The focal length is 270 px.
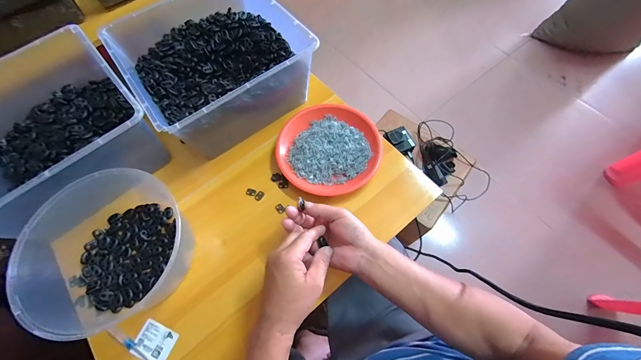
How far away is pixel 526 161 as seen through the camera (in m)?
1.153

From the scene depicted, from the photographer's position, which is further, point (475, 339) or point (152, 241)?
point (152, 241)

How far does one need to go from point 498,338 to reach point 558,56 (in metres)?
1.452

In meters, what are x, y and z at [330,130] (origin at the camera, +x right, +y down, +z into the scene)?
(0.020, -0.095, 0.519)

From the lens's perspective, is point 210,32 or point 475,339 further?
point 210,32

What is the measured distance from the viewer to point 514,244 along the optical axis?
3.071ft

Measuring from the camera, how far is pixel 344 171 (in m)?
0.500

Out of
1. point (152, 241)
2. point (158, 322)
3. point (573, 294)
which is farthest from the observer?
point (573, 294)

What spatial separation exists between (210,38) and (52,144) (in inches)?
14.08

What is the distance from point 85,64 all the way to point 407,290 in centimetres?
73.6

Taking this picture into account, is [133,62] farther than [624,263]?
No

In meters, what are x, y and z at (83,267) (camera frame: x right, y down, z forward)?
(-0.391, 0.145, 0.444)

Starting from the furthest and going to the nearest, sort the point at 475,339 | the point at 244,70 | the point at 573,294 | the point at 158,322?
the point at 573,294 → the point at 244,70 → the point at 158,322 → the point at 475,339

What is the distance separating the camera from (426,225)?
29.06 inches

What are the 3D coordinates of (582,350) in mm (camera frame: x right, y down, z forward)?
(245, 159, 252)

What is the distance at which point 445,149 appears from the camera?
78.1 centimetres

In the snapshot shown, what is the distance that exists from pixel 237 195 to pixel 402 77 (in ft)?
4.882

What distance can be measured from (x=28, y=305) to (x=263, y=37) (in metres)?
0.548

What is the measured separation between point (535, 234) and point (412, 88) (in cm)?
98.8

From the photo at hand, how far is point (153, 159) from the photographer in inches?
20.34

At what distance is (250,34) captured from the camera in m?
0.539

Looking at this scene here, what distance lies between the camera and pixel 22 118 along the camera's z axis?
0.536 m

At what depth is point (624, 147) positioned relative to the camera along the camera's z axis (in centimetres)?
110.1
